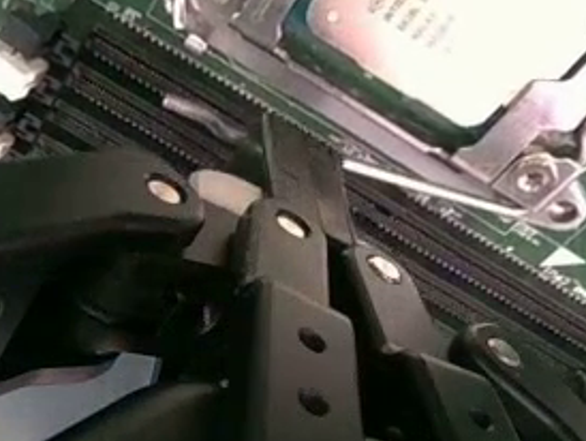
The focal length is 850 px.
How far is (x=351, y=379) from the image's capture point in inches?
3.67

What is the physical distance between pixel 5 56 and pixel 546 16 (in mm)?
96

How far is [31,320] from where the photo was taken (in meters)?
0.107

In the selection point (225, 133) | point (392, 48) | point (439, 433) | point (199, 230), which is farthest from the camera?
point (225, 133)

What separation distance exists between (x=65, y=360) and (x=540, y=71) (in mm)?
95

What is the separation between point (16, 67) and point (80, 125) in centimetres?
2.4

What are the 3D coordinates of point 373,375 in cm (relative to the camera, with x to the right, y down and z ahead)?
(1.0, 2.0, 11.1)

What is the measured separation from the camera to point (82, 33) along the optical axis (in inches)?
6.34

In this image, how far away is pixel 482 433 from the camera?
96mm

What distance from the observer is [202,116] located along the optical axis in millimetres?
171

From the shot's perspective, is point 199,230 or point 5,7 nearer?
point 199,230

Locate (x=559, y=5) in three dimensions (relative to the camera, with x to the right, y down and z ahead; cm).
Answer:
(4.4, -3.6, 14.3)

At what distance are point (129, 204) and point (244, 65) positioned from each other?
6.5cm

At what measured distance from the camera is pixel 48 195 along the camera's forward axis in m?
0.100

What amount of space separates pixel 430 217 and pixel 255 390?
10.3 centimetres

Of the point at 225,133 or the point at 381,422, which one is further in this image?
the point at 225,133

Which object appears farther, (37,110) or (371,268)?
(37,110)

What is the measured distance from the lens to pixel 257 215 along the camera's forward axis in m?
0.124

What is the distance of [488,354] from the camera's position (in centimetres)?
12.2

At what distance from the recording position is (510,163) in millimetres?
165

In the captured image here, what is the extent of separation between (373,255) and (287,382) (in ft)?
0.169

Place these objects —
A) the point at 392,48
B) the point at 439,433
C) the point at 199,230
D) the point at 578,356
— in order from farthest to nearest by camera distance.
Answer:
the point at 578,356
the point at 392,48
the point at 199,230
the point at 439,433

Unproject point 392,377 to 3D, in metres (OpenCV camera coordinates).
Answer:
(0.012, 0.020, 0.108)
